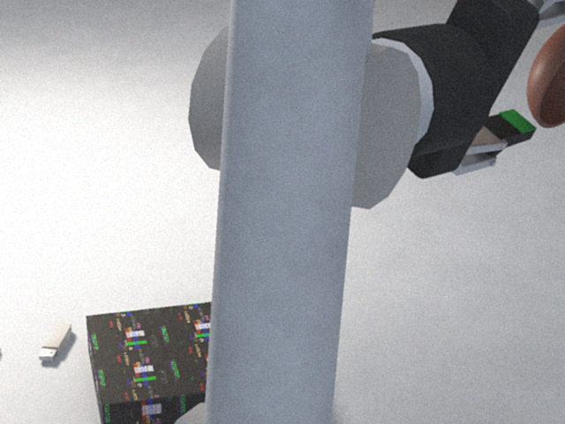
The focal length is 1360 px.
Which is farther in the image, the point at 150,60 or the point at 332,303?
the point at 150,60

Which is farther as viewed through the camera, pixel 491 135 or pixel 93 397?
pixel 93 397

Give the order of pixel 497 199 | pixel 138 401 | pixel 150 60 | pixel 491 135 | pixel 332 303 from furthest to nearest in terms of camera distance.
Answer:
pixel 150 60
pixel 497 199
pixel 138 401
pixel 491 135
pixel 332 303

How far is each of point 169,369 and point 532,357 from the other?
11.60 inches

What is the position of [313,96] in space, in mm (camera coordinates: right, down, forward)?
(14, -52, 621)

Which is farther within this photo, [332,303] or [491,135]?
[491,135]

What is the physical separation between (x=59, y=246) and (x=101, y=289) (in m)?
0.101

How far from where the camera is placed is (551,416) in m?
1.009

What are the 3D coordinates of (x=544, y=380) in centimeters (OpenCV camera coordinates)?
(20.3, 13.0, 105.6)

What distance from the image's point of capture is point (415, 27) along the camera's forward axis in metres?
0.790

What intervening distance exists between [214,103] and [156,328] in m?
0.386

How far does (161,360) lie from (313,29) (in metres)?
0.464

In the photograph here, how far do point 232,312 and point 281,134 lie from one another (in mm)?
94

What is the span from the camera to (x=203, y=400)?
38.65 inches

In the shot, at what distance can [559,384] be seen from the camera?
1050 millimetres

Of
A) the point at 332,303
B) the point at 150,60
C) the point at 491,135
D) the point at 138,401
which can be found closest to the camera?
the point at 332,303

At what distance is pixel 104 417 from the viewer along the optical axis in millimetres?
970

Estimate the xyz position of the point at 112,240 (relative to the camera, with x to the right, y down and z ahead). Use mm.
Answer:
(-161, 27, 1293)

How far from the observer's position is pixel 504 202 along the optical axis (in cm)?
136.4

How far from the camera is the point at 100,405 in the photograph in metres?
0.992

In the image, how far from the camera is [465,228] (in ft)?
4.298

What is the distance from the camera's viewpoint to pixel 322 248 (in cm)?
64.8

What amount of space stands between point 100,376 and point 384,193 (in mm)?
355
